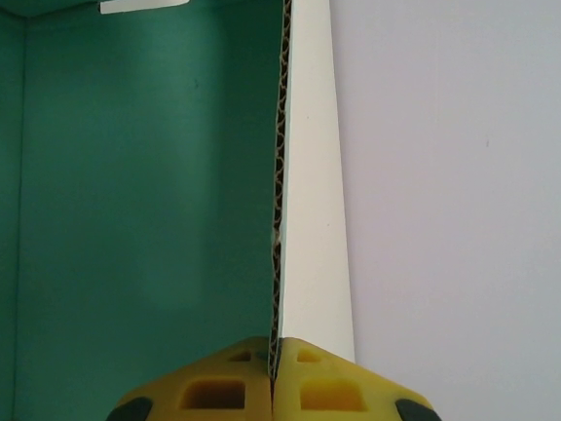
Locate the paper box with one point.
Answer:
(145,178)

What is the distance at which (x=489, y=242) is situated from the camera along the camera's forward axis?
47.8cm

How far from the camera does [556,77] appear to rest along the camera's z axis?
0.397 m

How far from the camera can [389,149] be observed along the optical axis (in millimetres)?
491

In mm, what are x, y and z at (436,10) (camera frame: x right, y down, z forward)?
(171, -219, 419)

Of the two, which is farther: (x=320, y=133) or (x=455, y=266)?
(x=455, y=266)

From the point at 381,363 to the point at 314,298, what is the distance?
0.866 feet

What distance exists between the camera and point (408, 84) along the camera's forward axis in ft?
1.496

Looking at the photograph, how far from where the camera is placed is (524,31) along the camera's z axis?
39.5cm

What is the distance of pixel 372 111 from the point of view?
48.4 cm

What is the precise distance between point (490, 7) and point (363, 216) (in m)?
0.279

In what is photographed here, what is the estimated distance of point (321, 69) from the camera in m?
0.433

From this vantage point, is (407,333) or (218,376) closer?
(218,376)

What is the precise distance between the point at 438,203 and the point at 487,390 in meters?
0.296

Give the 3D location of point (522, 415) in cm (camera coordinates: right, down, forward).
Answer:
(34.7, 29.4, 54.1)

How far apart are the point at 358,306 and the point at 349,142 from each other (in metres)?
0.255

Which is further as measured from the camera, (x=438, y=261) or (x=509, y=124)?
(x=438, y=261)

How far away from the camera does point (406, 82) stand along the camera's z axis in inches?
17.96
